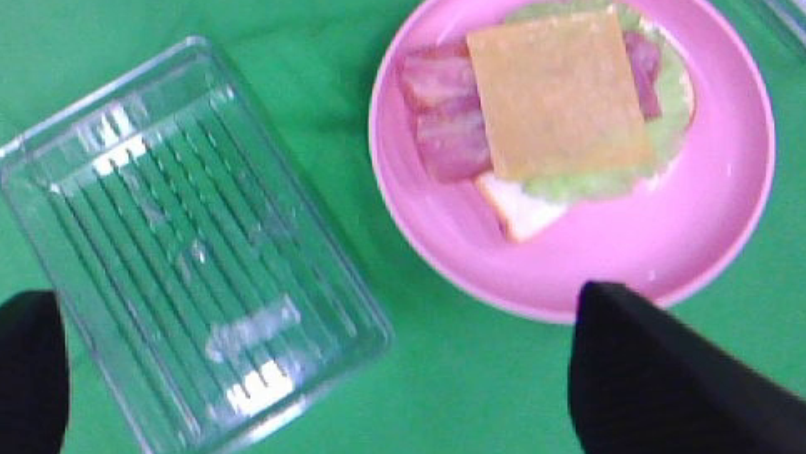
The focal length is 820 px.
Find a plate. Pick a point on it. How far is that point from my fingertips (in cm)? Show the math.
Where the fingertips would meet: pixel (314, 343), depth ≈ 12.1 cm
Plate: pixel (661, 239), depth ≈ 44.7 cm
Ahead = object depth - fingertip depth = 44.7 - 12.1 = 32.6 cm
Right of the fingertips ≈ 18.7 cm
Down from the fingertips ≈ 2.9 cm
Total distance = sqrt(ahead^2 + right^2 + down^2) = sqrt(32.6^2 + 18.7^2 + 2.9^2) = 37.7 cm
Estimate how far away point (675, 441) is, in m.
0.09
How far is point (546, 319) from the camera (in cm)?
42.0
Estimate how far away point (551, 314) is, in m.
0.42
